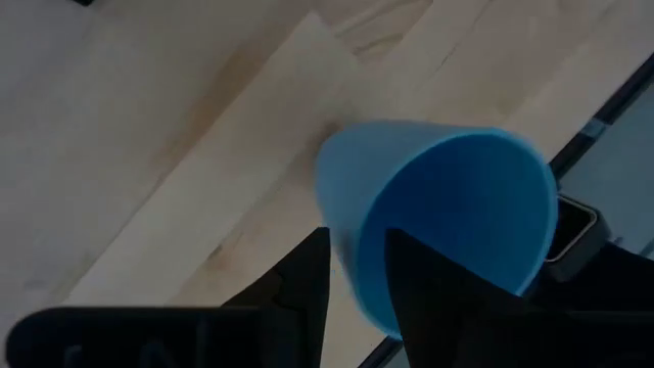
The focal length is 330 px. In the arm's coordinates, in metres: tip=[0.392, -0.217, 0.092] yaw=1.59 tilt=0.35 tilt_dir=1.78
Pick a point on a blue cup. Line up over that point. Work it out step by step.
Blue cup: at (448, 183)
Spot straight below the gripper: (293, 177)
Error right in the image ≈ 0.063 m
Error up in the image ≈ 0.005 m
Image right, in the arm's axes = (cos(yaw), sin(yaw)) = (cos(1.59), sin(1.59)) = (-0.019, 1.000)
Image up, in the arm's axes = (-sin(yaw), cos(yaw)) = (-1.000, -0.019)
Move = error right · image right + error up · image up = 0.063 · (-0.019, 1.000) + 0.005 · (-1.000, -0.019) = (-0.006, 0.063) m
Target = tip + move = (0.392, -0.217) + (-0.006, 0.063) = (0.386, -0.154) m
Length of the move = √((-0.006)² + 0.063²) = 0.063 m
Lined up already (within 0.02 m)? 0.063 ≥ 0.02, so no
